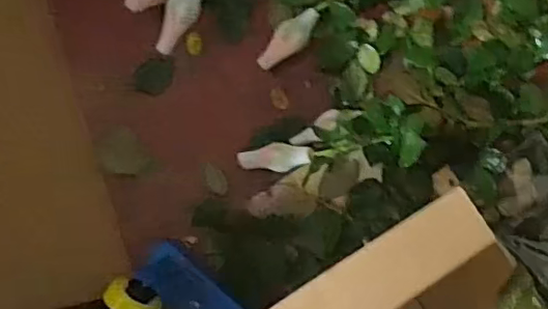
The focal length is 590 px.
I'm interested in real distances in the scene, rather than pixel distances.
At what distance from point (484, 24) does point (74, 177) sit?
69.1 centimetres

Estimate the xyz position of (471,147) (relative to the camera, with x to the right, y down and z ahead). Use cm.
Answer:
(21.3, -0.8, 60.8)

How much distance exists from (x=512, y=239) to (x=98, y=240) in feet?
2.30

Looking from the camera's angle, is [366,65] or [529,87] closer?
[529,87]

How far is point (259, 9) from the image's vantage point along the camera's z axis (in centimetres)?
73.7

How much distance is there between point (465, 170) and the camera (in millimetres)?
613

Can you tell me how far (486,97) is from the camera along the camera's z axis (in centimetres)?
61.9

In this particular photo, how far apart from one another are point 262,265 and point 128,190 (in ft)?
0.56

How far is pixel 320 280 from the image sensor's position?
0.45m

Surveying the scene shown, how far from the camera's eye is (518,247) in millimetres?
583

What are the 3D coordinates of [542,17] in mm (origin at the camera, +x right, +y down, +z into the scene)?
(295, -154, 609)

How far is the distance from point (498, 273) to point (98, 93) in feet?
1.70

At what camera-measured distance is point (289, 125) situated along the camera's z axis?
27.20 inches

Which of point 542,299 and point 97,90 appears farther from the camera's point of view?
point 97,90

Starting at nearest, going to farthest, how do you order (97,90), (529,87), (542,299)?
(542,299) → (529,87) → (97,90)

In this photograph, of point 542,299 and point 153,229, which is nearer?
point 542,299

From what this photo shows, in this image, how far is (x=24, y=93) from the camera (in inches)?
38.69

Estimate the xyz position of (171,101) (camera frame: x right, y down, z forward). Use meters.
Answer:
(-0.113, -0.063, 0.777)

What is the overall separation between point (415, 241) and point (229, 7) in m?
0.41

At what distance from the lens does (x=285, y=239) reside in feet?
2.17

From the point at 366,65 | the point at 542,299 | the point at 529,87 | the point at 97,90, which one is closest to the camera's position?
the point at 542,299

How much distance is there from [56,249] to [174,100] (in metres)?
0.37

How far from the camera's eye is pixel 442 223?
0.42m
